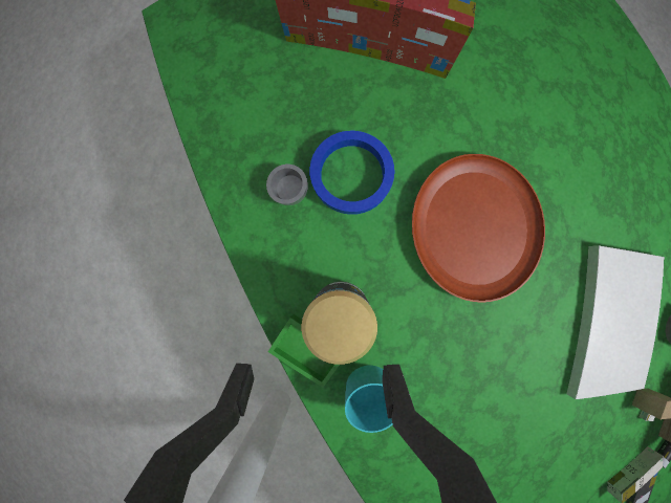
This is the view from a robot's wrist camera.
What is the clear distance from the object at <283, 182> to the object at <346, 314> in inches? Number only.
4.0
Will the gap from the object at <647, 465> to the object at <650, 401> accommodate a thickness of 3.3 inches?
Yes.
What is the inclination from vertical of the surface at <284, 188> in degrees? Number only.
90
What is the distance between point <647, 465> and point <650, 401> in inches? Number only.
6.7
